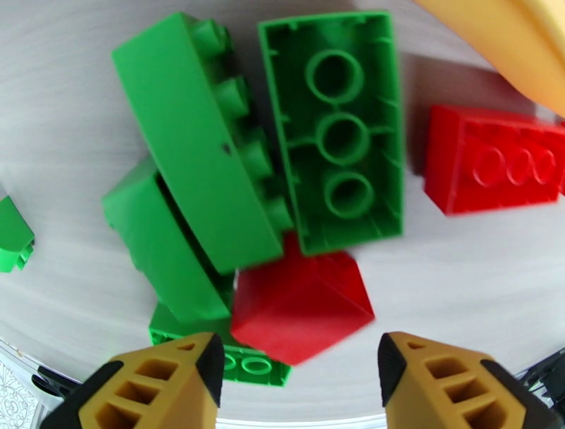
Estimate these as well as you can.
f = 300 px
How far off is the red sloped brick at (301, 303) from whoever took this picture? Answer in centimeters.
~8.5 cm
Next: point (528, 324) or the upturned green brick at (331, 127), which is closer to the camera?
the upturned green brick at (331, 127)
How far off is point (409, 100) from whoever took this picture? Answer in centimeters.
~8.9 cm
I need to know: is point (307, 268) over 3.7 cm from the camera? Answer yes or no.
yes
